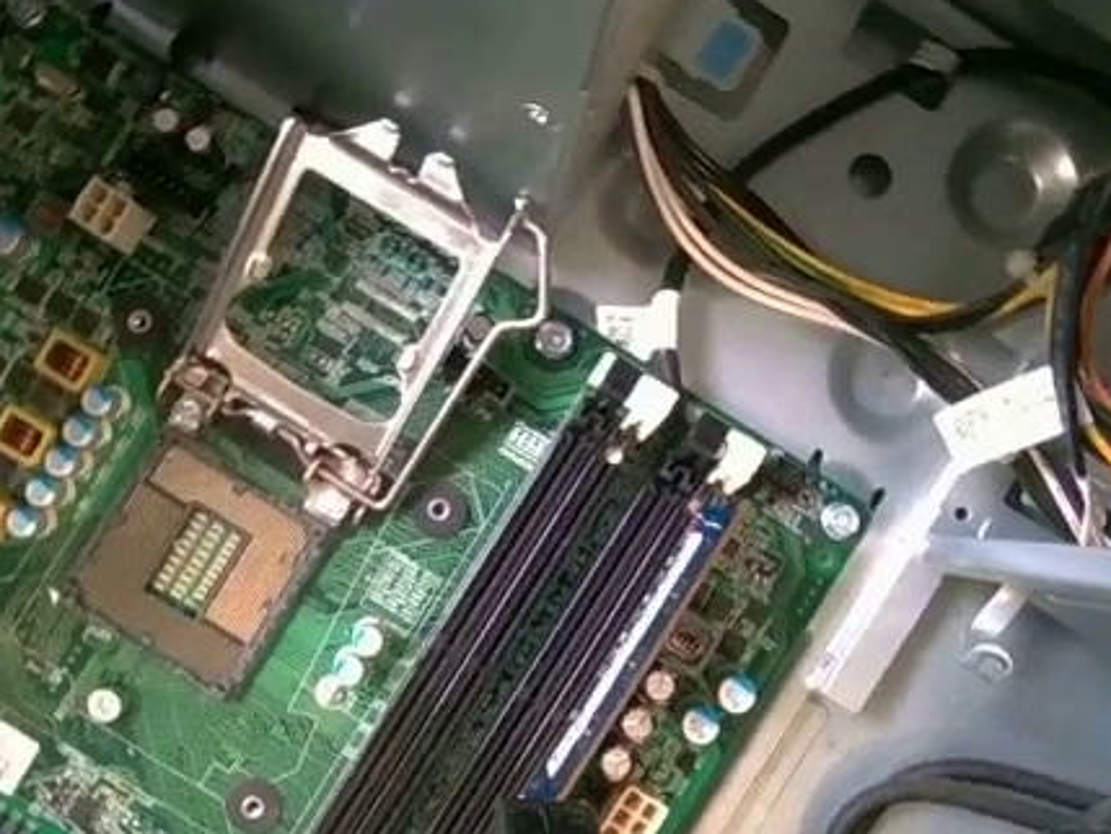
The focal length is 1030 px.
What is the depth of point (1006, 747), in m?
0.23
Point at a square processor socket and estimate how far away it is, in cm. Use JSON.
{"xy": [200, 563], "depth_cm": 21.6}
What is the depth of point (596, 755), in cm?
20.8
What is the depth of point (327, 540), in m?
0.21
